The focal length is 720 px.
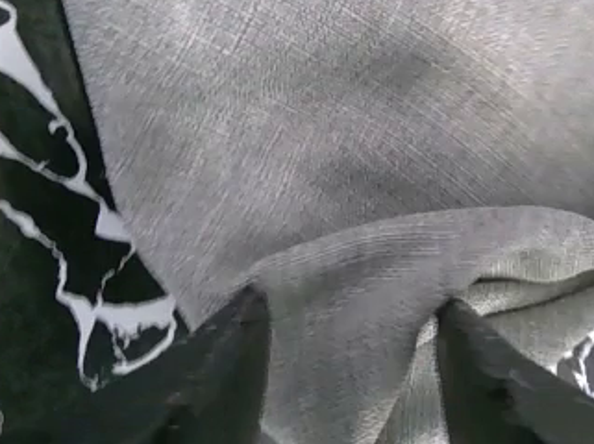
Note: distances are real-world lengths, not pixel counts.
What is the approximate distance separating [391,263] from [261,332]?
0.128 ft

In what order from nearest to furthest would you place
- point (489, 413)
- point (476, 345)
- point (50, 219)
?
point (489, 413) → point (476, 345) → point (50, 219)

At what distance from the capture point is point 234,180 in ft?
0.54

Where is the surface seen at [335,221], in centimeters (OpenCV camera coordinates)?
(0.9, 0.0, 17.1)

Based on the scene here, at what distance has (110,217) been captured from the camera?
160 millimetres

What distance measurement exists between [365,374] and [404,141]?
5.7cm

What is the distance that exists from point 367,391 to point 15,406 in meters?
0.08

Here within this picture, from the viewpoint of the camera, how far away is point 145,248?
16.3 centimetres

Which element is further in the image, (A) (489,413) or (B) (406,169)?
(B) (406,169)

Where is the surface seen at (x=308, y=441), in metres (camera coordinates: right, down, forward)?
(0.003, 0.049, 0.160)

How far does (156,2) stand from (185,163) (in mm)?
34

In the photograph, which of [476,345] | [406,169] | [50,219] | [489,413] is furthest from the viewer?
[406,169]

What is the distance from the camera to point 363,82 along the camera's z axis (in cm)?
17.1

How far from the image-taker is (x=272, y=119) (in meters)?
0.17

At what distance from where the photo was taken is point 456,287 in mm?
157

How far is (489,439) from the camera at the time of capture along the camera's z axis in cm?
9.1

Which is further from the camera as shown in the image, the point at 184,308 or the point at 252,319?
the point at 184,308

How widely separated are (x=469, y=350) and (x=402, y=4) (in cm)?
9.3

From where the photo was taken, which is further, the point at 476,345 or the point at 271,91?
the point at 271,91

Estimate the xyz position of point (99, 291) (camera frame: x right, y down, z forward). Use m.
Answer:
(-0.043, 0.015, 0.163)

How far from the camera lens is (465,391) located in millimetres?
108

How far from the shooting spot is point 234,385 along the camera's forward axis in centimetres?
10.7

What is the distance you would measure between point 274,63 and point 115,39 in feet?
0.11
